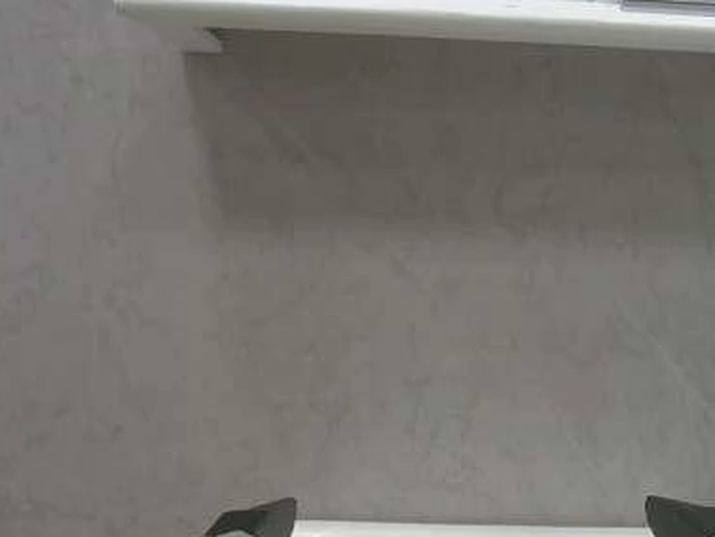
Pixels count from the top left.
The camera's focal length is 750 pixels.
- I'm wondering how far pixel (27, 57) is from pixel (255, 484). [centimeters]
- 36.6 cm.
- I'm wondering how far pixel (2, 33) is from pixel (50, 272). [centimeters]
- 17.6 cm.
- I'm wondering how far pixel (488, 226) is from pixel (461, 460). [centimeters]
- 19.0 cm.
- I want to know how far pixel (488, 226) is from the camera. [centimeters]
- 57.3 cm.
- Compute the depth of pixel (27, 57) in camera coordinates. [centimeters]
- 58.9 cm.
